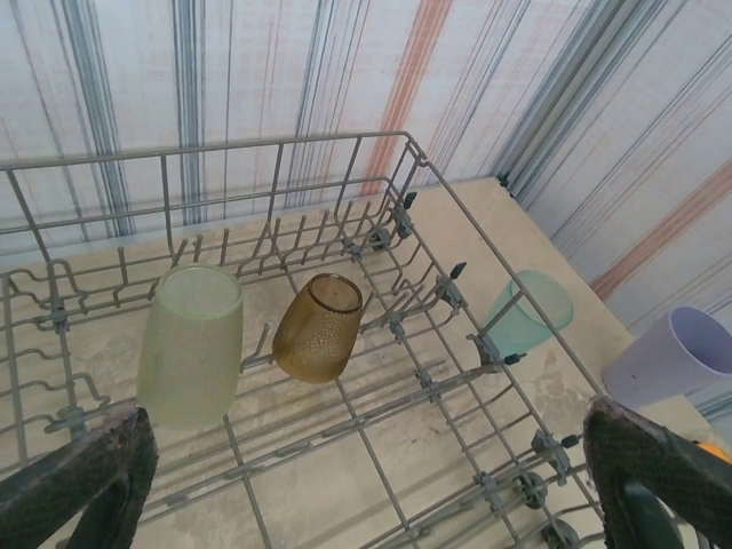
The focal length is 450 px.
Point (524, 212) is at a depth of 75.0 centimetres.
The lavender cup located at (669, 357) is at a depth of 47.1 centimetres.
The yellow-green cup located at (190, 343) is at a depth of 29.3 centimetres.
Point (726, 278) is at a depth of 57.7 centimetres.
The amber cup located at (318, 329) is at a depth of 37.0 centimetres.
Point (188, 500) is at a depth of 35.3 centimetres.
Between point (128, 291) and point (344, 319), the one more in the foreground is point (344, 319).
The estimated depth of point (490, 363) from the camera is 44.4 centimetres.
